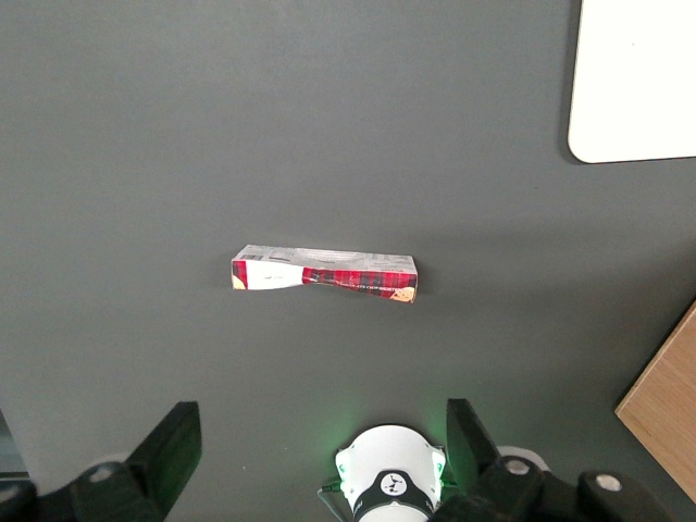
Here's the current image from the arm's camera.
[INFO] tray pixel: (636, 77)
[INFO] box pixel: (324, 276)
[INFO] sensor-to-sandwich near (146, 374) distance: can't see any sandwich
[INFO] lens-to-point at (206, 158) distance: 56 centimetres
